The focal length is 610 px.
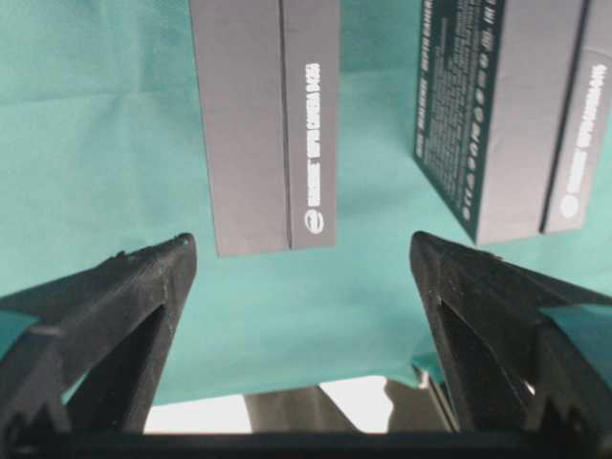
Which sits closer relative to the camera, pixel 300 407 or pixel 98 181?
pixel 98 181

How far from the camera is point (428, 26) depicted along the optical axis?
29.2cm

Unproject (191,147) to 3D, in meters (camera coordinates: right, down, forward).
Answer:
(-0.055, -0.040, 0.318)

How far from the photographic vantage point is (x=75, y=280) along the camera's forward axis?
0.396 ft

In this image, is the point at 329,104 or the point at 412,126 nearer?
the point at 329,104

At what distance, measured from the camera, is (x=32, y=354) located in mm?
90

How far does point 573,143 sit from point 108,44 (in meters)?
0.22

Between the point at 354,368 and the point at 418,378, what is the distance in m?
0.05

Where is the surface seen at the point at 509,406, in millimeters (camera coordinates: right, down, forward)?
(44, 38, 125)

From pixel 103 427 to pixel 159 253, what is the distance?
40 millimetres

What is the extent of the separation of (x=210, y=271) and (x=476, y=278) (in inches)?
10.13

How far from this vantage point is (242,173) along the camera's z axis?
232mm

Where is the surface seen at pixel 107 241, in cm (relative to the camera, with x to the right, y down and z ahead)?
(-10.5, 0.9, 33.9)

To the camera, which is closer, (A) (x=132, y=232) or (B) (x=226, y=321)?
(A) (x=132, y=232)

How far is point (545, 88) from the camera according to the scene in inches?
9.95

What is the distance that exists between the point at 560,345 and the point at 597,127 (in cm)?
21.1

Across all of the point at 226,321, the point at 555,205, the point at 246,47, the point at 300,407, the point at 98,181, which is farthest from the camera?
the point at 300,407

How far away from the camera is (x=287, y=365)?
0.41m

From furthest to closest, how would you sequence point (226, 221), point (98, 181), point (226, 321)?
point (226, 321) → point (98, 181) → point (226, 221)

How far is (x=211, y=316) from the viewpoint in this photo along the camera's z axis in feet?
1.25

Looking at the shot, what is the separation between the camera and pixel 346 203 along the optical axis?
1.151 feet

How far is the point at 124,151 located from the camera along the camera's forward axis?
312 mm

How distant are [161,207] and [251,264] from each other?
0.214 ft
